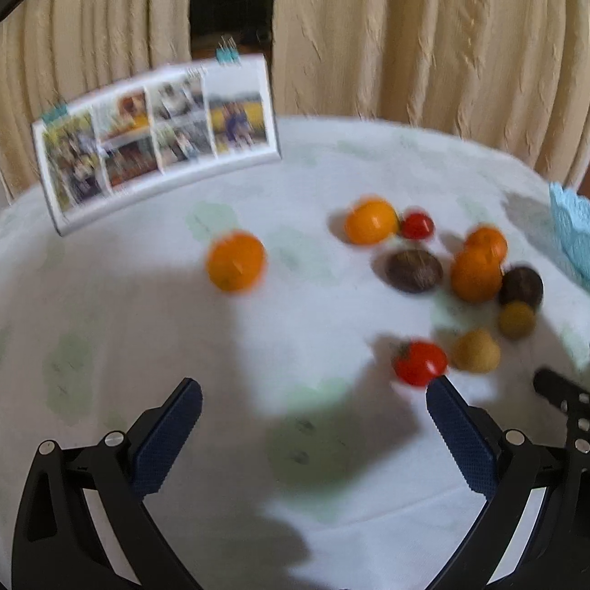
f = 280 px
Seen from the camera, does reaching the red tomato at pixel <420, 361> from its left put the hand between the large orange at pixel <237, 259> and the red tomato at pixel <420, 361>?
yes
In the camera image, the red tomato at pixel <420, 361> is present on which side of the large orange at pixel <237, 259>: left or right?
right
